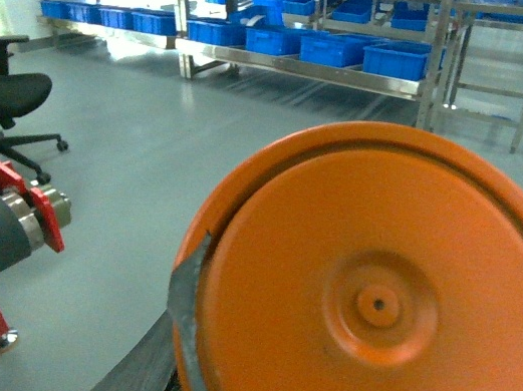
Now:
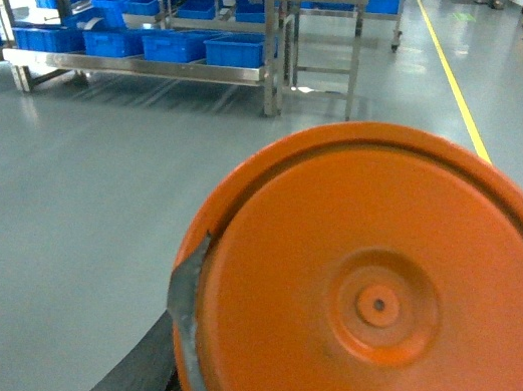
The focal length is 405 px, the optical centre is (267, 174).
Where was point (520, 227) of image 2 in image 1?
on the gripper
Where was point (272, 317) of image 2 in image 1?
moved
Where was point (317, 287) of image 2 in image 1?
moved
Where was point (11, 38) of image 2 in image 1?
[184, 29]
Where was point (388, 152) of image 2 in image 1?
moved
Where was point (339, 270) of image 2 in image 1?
moved
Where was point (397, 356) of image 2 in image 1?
moved
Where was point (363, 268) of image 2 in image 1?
moved
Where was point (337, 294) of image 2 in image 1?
moved
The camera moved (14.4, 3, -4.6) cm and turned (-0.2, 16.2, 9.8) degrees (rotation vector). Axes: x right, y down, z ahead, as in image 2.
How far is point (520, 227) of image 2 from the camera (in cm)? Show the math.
Same point in image 1: it moves with the camera, so can't triangulate
Depth ≈ 7.1 cm
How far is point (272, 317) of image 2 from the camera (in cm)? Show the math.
Same point in image 1: it moved, so can't triangulate
Depth ≈ 7.8 cm
